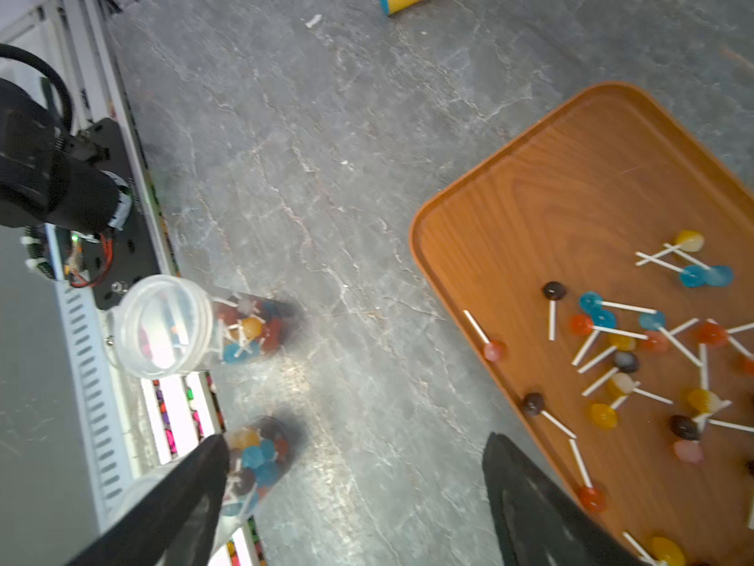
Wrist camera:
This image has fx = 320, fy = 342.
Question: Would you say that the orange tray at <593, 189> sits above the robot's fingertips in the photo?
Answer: yes

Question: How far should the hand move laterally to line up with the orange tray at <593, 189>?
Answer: right 192 millimeters

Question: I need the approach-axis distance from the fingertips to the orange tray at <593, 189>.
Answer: 197 millimeters

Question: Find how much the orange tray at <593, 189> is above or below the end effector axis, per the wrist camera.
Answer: up 31 millimeters

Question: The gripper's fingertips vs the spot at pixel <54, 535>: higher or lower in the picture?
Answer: higher

